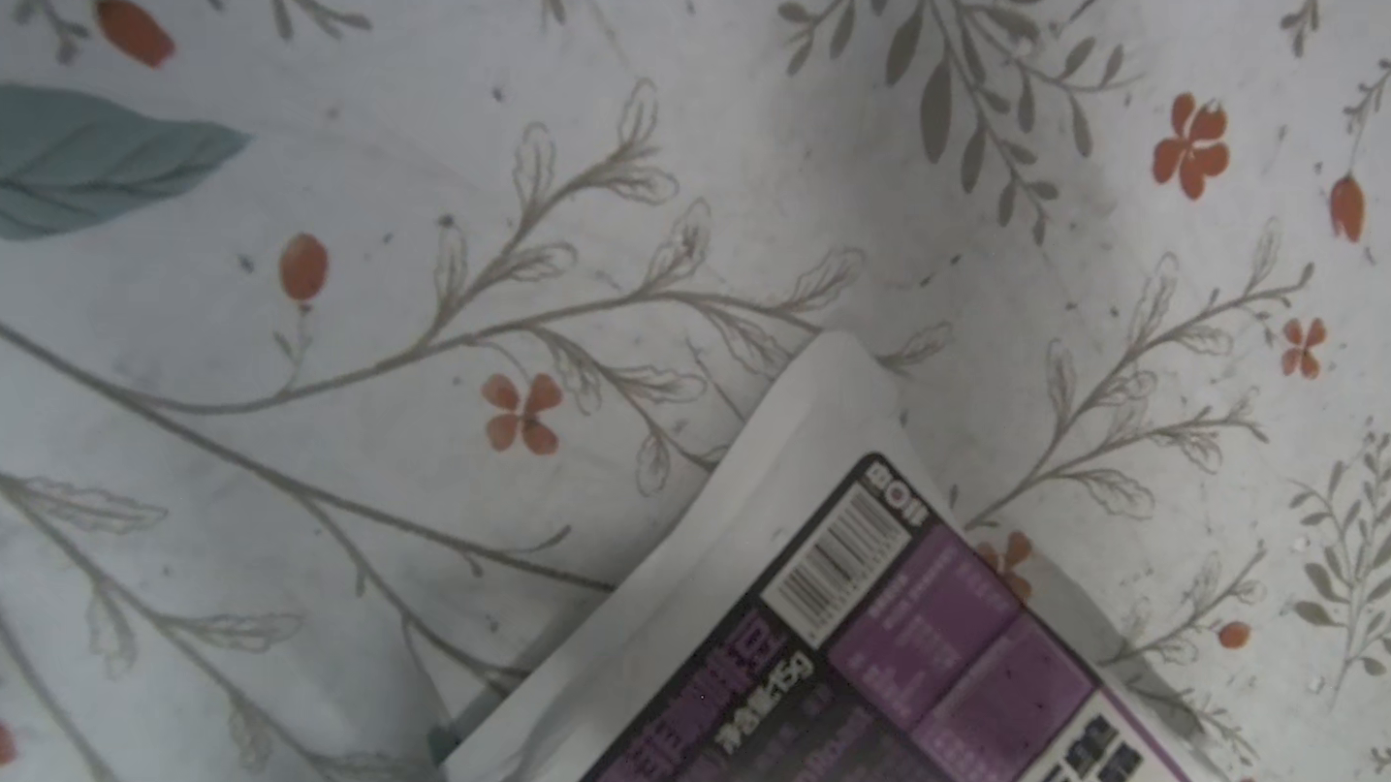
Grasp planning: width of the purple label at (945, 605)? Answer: 1.8 cm
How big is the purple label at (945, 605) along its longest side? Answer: 2.6 cm
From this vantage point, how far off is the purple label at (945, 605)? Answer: 9.9 cm
